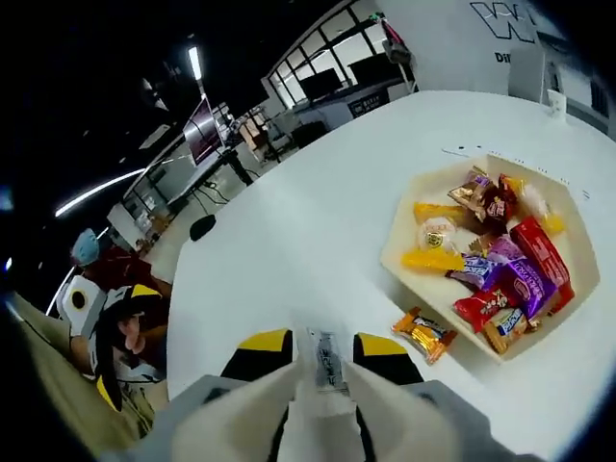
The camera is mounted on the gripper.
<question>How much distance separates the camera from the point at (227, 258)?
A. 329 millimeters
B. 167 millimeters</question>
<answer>A</answer>
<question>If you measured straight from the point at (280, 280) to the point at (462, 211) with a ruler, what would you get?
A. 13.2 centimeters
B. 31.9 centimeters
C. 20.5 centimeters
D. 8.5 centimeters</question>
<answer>C</answer>
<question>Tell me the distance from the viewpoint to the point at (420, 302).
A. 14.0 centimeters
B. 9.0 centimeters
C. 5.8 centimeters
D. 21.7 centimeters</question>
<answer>A</answer>
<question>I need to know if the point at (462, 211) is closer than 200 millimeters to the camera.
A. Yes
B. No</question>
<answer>A</answer>
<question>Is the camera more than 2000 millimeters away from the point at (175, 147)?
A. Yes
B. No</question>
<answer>A</answer>
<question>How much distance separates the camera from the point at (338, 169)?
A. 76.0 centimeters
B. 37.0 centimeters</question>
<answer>B</answer>
